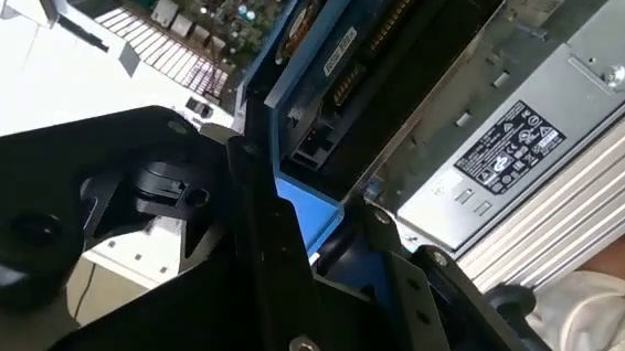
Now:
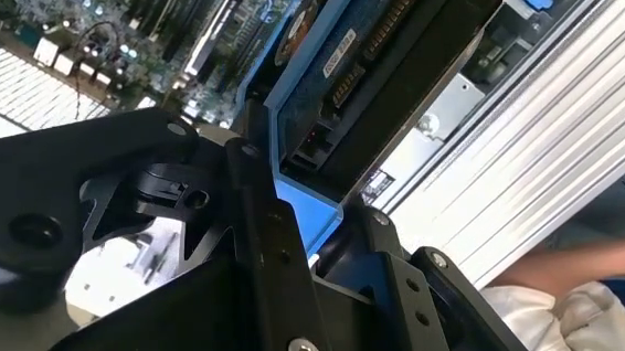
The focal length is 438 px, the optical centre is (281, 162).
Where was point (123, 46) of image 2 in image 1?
[241, 7]
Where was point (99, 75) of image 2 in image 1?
[214, 38]
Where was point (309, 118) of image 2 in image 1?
moved
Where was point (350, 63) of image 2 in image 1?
moved
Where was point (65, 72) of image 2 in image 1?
[182, 33]
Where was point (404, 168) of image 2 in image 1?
[576, 125]
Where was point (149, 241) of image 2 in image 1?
hidden
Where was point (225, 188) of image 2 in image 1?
on the gripper
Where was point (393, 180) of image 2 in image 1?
[562, 138]
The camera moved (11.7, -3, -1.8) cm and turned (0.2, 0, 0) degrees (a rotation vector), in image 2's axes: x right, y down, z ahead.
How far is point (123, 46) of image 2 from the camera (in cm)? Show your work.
Match in image 1: (241, 7)
Lens distortion: small
Corrected for the turn = (241, 7) rotated by (-0.2, 0, 0) degrees = (241, 9)
Disparity in x = 241 - 123 = 118 px
Pixels from centre = 241 - 281 = -40 px
Depth = (focal length × move right - pixels from centre × move ahead) / disparity = (438 × 11.7 - (-40) × (-1.8)) / 118 = (5124.6 - 72) / 118 = 5052.6 / 118 = 42.8 cm
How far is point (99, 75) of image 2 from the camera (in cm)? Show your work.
Match in image 1: (214, 38)
Lens distortion: small
Corrected for the turn = (214, 38) rotated by (-0.2, 0, 0) degrees = (214, 40)
Disparity in x = 214 - 99 = 115 px
Pixels from centre = 214 - 281 = -67 px
Depth = (focal length × move right - pixels from centre × move ahead) / disparity = (438 × 11.7 - (-67) × (-1.8)) / 115 = (5124.6 - 120.6) / 115 = 5004 / 115 = 43.5 cm
